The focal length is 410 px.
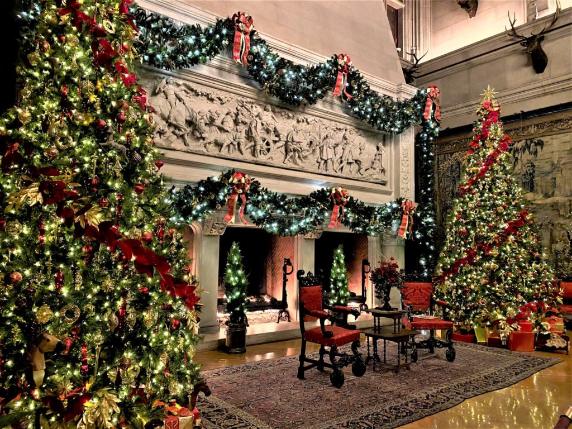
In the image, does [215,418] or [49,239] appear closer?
[49,239]

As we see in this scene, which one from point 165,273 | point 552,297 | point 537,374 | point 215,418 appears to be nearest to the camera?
point 165,273

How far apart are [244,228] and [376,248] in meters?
3.08

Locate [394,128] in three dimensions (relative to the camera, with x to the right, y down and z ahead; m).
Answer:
(2.43, -1.92, 9.10)

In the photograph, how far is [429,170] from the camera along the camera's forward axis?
9.84 meters

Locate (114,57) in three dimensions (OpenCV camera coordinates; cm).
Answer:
(-128, -117, 303)

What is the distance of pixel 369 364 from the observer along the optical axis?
5.36 meters

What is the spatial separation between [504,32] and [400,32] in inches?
136

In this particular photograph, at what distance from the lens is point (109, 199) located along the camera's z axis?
286 cm

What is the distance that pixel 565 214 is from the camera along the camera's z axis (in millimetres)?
9242

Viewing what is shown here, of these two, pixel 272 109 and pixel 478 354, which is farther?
pixel 272 109

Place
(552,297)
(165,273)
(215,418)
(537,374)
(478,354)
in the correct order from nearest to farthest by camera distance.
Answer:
1. (165,273)
2. (215,418)
3. (537,374)
4. (478,354)
5. (552,297)

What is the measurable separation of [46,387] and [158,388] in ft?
2.39

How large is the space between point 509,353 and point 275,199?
14.3 feet

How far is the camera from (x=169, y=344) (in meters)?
3.04

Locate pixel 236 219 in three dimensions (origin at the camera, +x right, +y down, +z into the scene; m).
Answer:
(-0.88, 0.08, 7.23)

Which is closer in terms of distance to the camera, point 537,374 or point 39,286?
point 39,286

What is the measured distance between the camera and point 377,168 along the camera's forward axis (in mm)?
9383

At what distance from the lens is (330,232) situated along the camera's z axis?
9.66 m

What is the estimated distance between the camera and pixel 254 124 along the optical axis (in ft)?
24.3

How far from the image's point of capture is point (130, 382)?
105 inches

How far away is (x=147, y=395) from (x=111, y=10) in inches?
112

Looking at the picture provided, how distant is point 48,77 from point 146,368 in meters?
2.12
